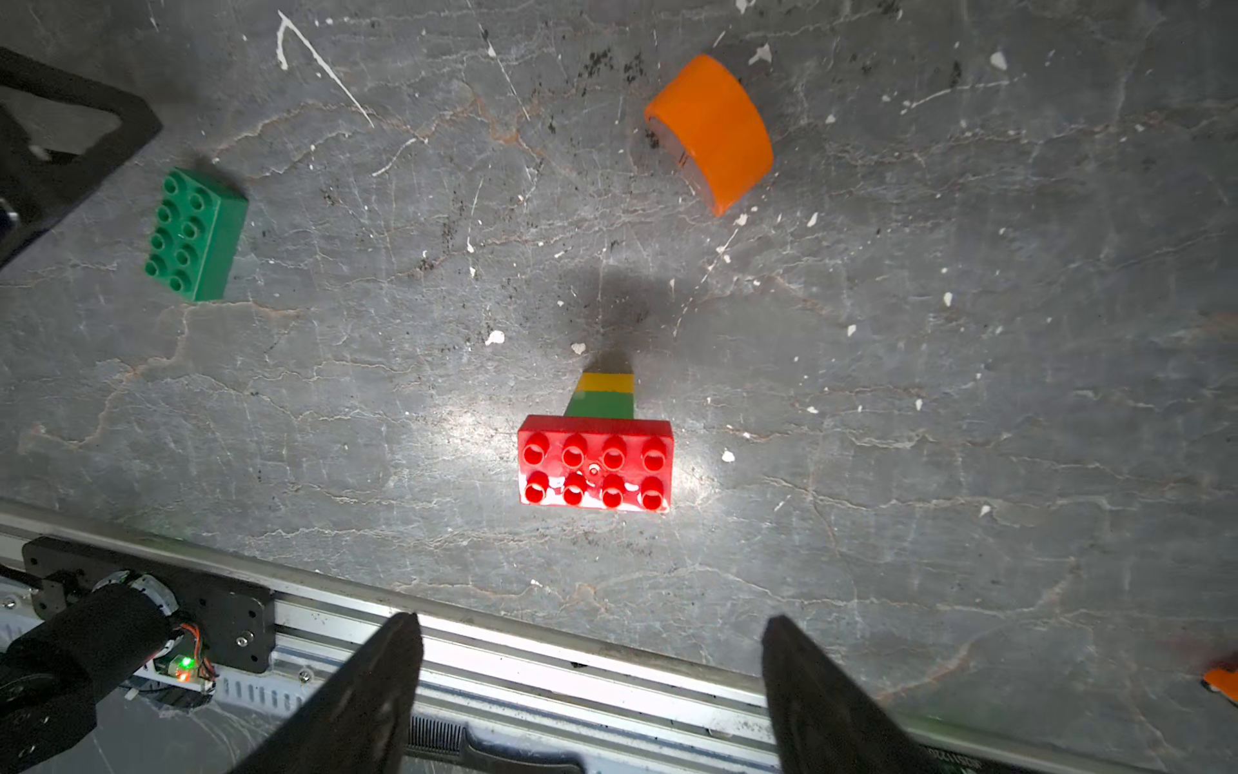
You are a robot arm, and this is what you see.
**Estimate depth: the small green brick @ (200, 216). I need it in cm. Digits only.**
24.7

**How long is the small green brick @ (200, 216), measured along its longest visible side? I need it in cm. Digits only.**
6.6

